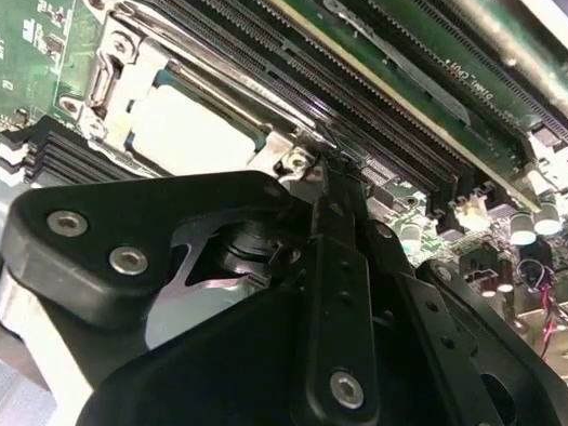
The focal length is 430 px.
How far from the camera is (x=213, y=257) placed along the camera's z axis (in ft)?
0.361

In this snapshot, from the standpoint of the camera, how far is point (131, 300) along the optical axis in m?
0.069

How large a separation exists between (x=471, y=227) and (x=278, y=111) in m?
0.074

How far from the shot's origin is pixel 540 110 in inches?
4.26

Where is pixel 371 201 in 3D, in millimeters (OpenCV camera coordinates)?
(33, -4, 159)

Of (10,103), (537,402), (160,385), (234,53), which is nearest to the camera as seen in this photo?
(160,385)

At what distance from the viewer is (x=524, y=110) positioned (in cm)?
12.0

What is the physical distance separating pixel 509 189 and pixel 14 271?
0.120 m

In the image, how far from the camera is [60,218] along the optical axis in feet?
0.240

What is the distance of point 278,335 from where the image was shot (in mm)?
75

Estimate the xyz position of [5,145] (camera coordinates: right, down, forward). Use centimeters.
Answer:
(-11.4, -2.8, 17.9)

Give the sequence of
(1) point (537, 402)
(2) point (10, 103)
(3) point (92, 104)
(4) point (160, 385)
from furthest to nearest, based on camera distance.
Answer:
(2) point (10, 103), (3) point (92, 104), (1) point (537, 402), (4) point (160, 385)

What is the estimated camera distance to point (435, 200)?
0.480 ft

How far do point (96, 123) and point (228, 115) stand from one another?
0.188 feet

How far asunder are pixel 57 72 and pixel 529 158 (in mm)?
164

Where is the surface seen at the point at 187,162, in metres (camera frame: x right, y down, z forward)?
(-0.037, -0.020, 0.168)

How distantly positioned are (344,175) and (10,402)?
0.162 m

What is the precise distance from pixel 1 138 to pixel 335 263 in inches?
6.25

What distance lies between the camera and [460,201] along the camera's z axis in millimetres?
137

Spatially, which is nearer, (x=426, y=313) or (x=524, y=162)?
(x=426, y=313)

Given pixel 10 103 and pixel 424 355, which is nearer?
pixel 424 355

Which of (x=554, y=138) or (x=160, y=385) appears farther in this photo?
(x=554, y=138)

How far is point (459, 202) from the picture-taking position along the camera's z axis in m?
0.137
